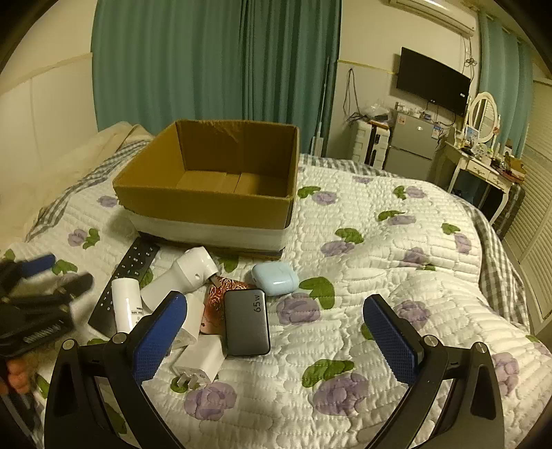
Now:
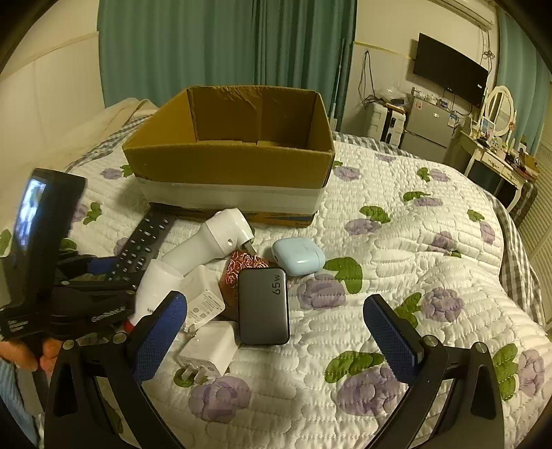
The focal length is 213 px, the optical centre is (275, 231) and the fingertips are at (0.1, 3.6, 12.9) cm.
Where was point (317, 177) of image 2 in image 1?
[280, 220]
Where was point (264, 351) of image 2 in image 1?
[248, 361]
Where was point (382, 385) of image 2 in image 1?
[352, 388]
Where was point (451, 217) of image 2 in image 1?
[423, 232]
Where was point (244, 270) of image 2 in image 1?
[227, 291]
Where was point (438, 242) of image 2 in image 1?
[409, 258]
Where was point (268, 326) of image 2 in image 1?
[251, 339]
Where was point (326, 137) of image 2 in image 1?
[292, 179]
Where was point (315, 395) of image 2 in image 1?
[293, 398]
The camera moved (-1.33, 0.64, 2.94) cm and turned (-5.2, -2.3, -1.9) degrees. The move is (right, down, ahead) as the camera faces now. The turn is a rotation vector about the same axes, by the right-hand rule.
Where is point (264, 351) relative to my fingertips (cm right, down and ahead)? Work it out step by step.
In image 1: (248, 361)
Lens distortion: too large to triangulate
Depth by eye ≈ 16.0 cm
Right of the camera ≈ -0.9 cm
Down from the camera ≈ 10.1 cm
Offset = (right, down, depth) - fingertips = (-0.9, 10.1, 16.0) - (0.1, 3.6, 12.9) = (-1.0, 6.5, 3.1) cm
Between the fingers? no
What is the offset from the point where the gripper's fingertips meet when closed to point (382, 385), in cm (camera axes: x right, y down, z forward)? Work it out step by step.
In image 1: (352, 388)
Lens distortion: too large to triangulate
Depth by eye ≈ 11.2 cm
Right of the camera ≈ 7.9 cm
Down from the camera ≈ 11.4 cm
Offset = (right, down, depth) - fingertips = (7.9, 11.4, 11.2) - (0.1, 3.6, 12.9) = (7.8, 7.8, -1.7) cm
Between the fingers? no
